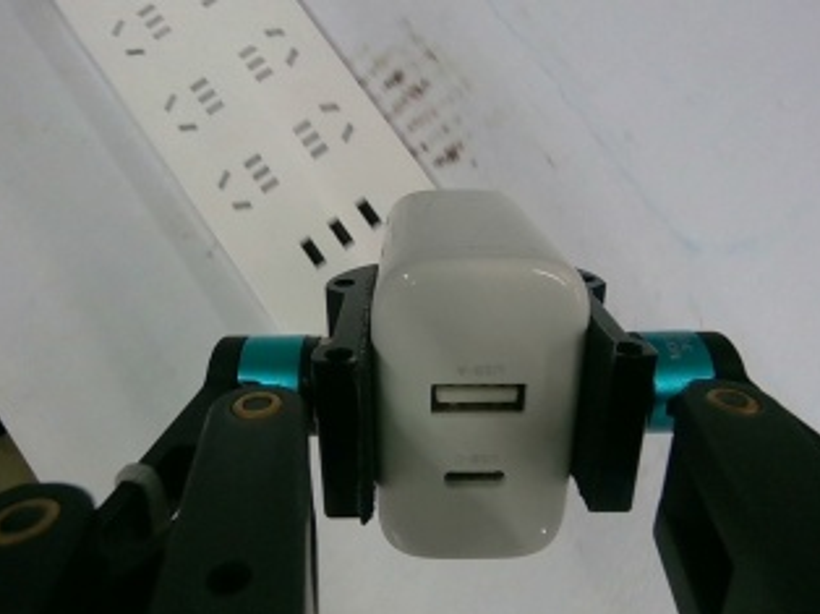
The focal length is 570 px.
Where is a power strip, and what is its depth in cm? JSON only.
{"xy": [283, 152], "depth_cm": 23.8}
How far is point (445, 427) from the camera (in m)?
0.089
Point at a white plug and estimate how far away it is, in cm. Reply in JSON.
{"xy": [479, 320], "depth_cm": 8.4}
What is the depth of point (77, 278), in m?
0.262
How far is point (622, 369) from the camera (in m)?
0.080
